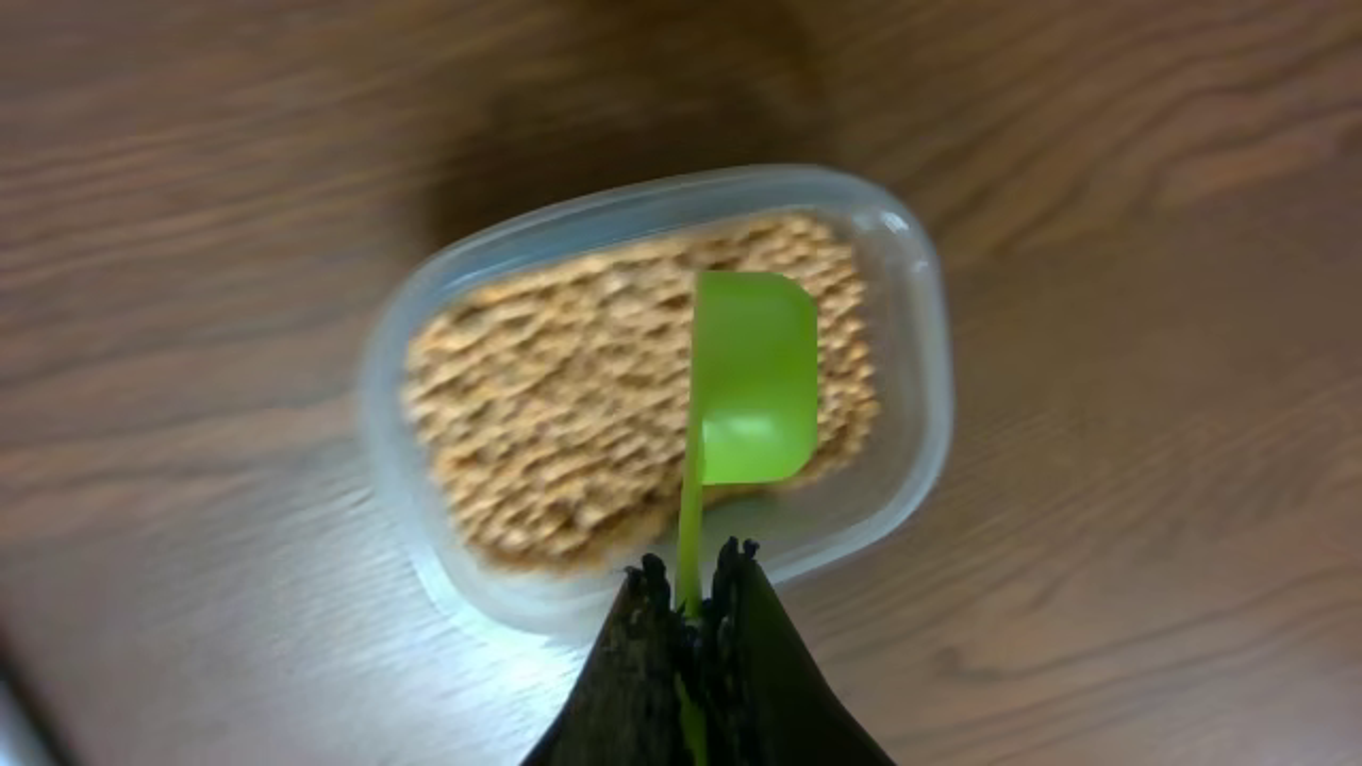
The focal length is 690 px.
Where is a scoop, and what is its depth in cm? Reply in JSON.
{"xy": [754, 330], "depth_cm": 11.9}
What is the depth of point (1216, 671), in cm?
38.2
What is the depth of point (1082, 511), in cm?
32.9
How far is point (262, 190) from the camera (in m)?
0.214
